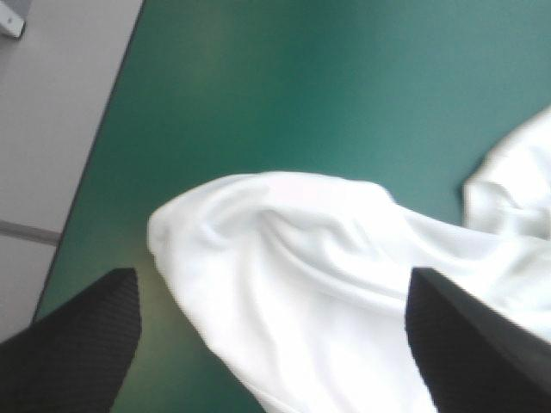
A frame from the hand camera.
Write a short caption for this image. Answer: A gripper hovers over rumpled white fabric on a green surface.
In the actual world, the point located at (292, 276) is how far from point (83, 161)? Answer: 0.164 m
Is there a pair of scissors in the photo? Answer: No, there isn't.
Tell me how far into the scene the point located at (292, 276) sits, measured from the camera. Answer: 0.275 m
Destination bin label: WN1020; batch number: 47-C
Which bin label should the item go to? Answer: WN1020
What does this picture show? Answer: A blurry close view of crumpled white cloth on a dark green surface, with two dark gripper fingers at the bottom and a grey strip on the left.
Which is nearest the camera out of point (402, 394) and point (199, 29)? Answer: Point (402, 394)
